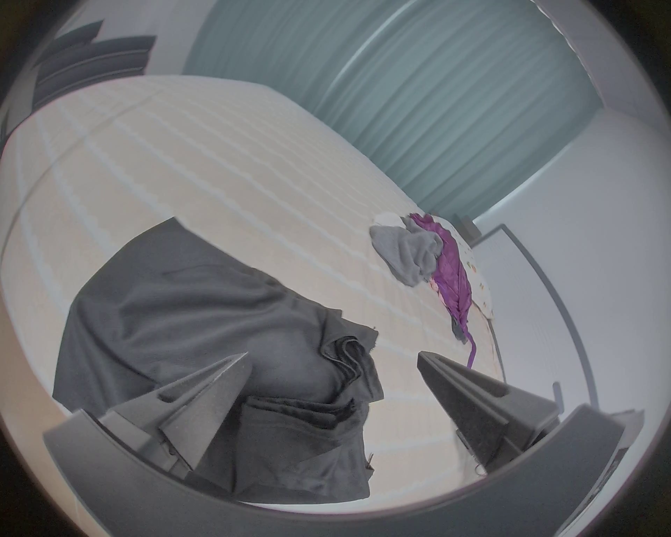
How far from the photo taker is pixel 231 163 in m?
0.27

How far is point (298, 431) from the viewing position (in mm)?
127

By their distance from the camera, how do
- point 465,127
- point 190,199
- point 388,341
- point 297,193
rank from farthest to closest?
1. point 465,127
2. point 297,193
3. point 388,341
4. point 190,199

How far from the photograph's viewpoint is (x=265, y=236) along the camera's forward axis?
0.793 feet

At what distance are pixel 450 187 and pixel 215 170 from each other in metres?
1.73

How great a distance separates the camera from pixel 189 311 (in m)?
0.12

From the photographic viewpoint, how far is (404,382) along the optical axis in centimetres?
25.7

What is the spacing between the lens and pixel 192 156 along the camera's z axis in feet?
0.73

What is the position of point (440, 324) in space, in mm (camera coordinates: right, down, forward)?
(285, 151, 438)

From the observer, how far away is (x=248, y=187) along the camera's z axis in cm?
26.9

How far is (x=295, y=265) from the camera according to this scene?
0.25m

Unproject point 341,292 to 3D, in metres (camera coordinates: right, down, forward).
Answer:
(0.010, 0.035, 0.279)

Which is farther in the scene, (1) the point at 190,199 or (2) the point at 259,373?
(1) the point at 190,199

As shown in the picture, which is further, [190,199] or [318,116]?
[318,116]

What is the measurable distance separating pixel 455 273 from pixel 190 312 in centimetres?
65.3

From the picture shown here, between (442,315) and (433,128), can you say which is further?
(433,128)

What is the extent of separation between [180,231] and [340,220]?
0.989ft

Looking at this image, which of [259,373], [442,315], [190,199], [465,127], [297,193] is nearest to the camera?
[259,373]

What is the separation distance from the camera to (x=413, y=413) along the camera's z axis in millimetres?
231

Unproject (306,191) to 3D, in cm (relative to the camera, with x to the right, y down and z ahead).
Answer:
(-6.1, -16.8, 37.1)

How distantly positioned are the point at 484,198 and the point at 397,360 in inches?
71.33

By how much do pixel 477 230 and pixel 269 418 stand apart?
5.976 ft

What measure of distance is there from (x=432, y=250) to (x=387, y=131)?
1.28 meters
